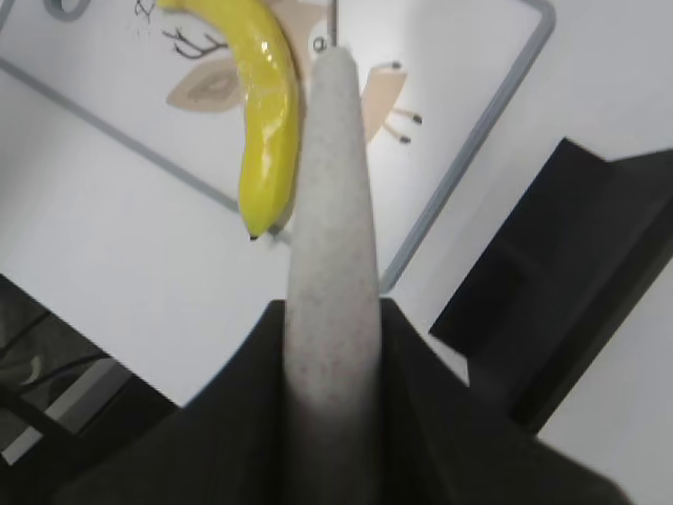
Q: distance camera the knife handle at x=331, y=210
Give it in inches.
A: 4.1 in
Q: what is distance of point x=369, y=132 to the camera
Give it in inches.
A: 13.5 in
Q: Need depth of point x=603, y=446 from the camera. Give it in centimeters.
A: 33.3 cm
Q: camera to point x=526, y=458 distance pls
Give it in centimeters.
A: 6.3 cm
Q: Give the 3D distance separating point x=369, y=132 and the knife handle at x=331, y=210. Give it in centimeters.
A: 24.6 cm
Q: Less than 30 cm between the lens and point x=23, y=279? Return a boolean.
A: False
